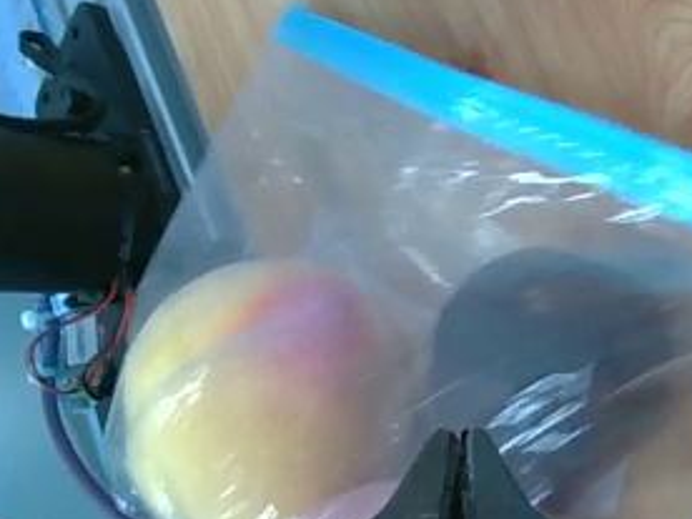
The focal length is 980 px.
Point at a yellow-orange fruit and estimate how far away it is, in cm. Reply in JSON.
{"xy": [254, 397], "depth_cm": 23.1}
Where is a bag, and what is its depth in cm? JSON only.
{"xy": [630, 272], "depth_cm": 22.9}
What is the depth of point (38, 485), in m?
0.480
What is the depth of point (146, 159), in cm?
38.4
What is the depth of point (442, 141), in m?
0.271
